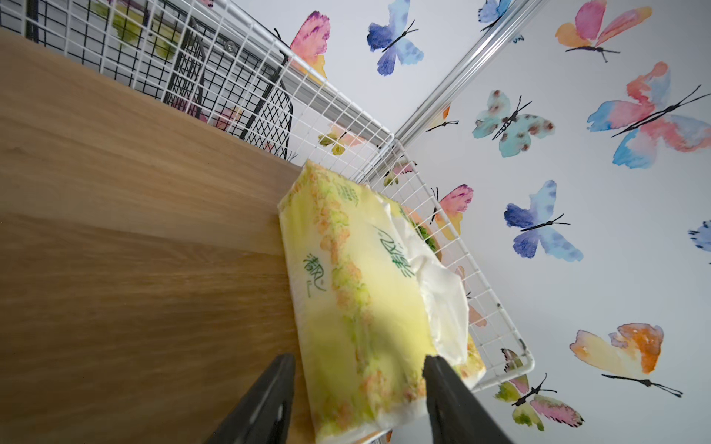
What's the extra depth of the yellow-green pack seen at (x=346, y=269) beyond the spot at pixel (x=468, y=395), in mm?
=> Roughly 34 mm.
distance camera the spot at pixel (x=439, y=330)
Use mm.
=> About 121 mm from the camera.
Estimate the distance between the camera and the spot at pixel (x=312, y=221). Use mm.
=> 128 mm, roughly.
